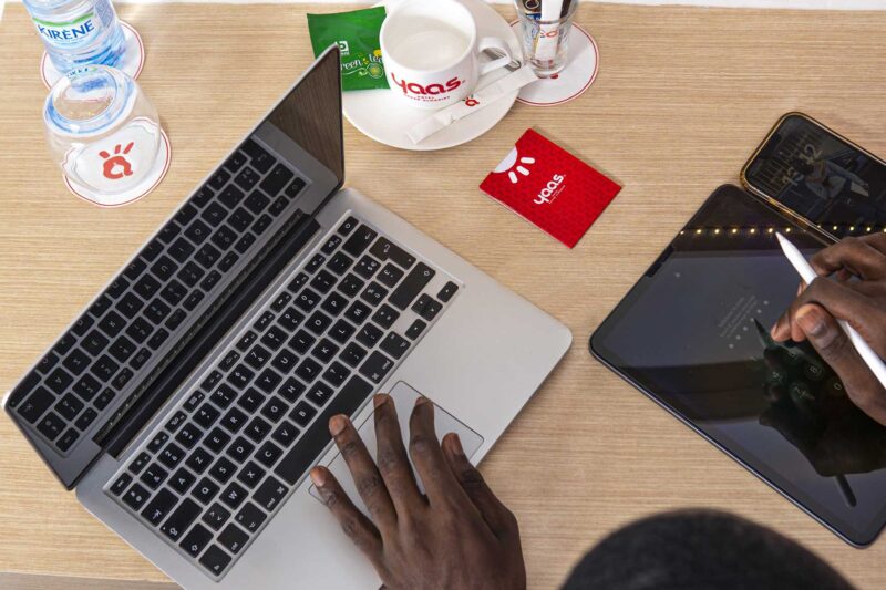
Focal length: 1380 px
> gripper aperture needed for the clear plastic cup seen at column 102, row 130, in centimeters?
Approximately 9.0 centimeters.
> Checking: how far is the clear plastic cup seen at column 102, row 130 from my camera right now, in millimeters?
1103 millimeters.
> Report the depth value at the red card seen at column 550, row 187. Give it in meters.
Approximately 1.100 meters.
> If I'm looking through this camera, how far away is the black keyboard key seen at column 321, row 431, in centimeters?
About 102.7 centimeters from the camera.
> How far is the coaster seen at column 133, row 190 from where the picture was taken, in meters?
It's roughly 1.113 meters from the lens.
